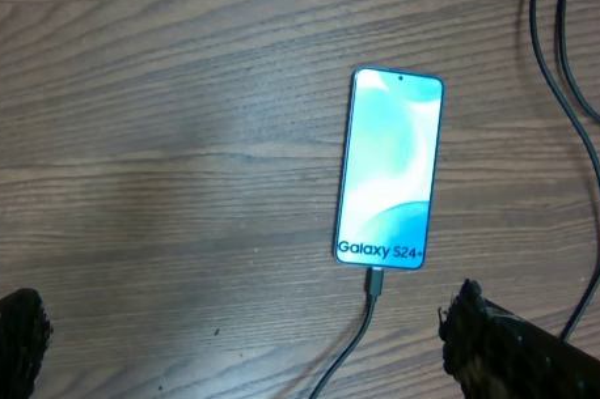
Q1. Where along the depth axis is the phone, counting from the camera in meters? Return JSON.
A1. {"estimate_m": 0.340}

Q2. How big is the phone along its longest side in meters? Return JSON.
A2. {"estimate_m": 0.156}

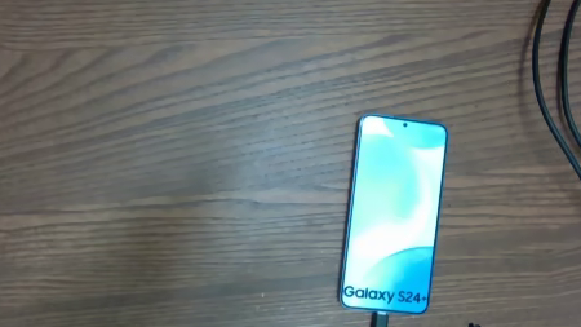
Q3. Where along the depth axis is the phone, counting from the camera in meters? Return JSON.
A3. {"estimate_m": 0.340}

